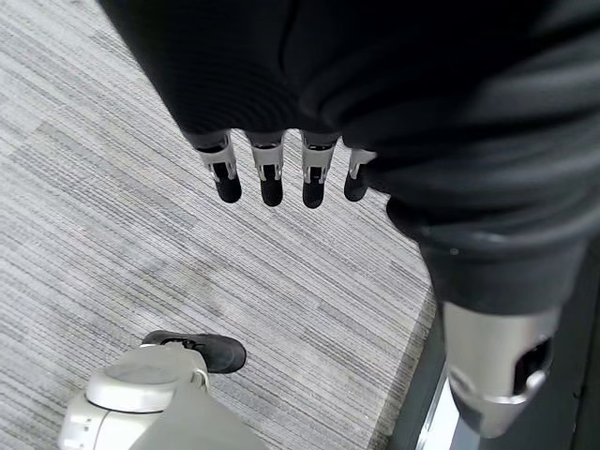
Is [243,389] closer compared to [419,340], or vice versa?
[243,389]

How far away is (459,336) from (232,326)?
1.874 feet

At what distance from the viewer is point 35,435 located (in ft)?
1.534

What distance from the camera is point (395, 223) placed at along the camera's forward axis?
0.064m

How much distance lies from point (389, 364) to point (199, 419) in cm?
57.1

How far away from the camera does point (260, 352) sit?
1.963 ft

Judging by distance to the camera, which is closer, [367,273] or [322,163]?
[322,163]

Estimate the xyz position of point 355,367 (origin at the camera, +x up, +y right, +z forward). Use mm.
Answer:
(-280, 113, 653)

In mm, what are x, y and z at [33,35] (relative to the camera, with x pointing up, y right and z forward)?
(422, -554, 588)

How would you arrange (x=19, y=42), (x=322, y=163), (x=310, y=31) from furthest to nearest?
(x=19, y=42) > (x=322, y=163) > (x=310, y=31)

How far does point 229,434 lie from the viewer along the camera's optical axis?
0.636 ft

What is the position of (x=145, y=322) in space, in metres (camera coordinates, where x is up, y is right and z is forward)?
(-0.151, -0.296, 0.547)

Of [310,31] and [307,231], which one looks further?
[307,231]

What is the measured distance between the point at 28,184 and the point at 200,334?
0.415 metres

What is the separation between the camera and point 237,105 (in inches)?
3.04

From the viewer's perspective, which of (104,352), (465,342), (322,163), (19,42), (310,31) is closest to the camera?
(310,31)

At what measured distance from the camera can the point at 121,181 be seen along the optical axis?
0.582m

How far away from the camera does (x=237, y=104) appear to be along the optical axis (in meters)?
0.077

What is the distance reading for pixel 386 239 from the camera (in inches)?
29.26

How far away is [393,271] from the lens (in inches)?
28.76

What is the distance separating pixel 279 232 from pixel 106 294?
0.348 metres

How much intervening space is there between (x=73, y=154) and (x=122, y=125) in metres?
0.107

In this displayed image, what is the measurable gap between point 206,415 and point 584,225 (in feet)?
0.764
